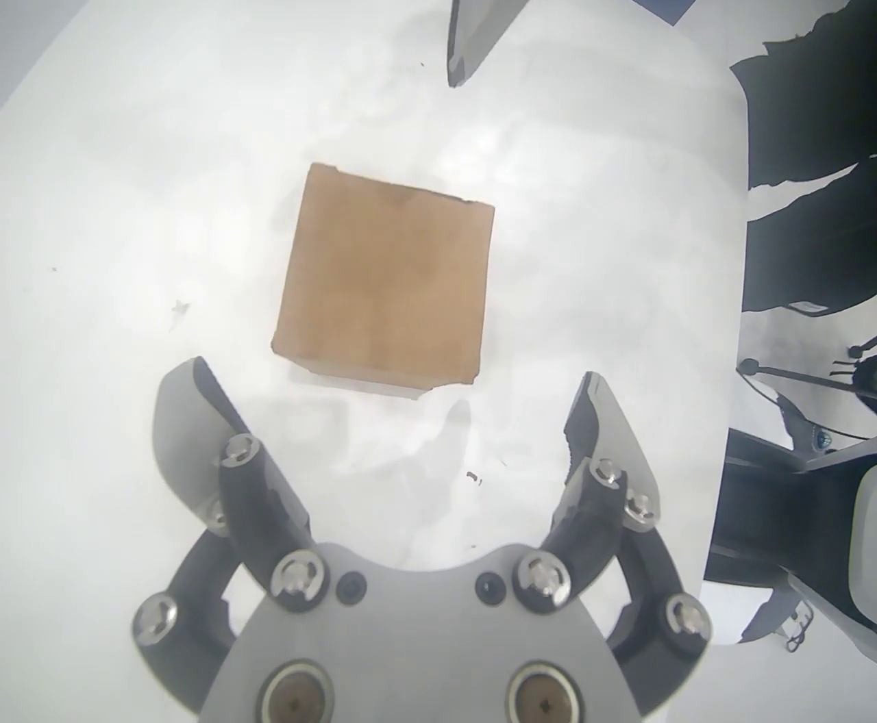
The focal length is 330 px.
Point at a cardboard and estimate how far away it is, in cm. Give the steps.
Pixel: (385, 287)
Edges: (289, 262), (484, 303)
Size in pixels = sqrt((484 - 289)^2 + (303 - 262)^2) = 199 px
Physical size ≈ 8.1 cm
Depth = focal length * physical size / size in pixels = 330 * 8.1 / 199 = 13.4 cm
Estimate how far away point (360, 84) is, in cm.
23.4
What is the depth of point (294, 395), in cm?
19.9
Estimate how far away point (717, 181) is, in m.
0.30
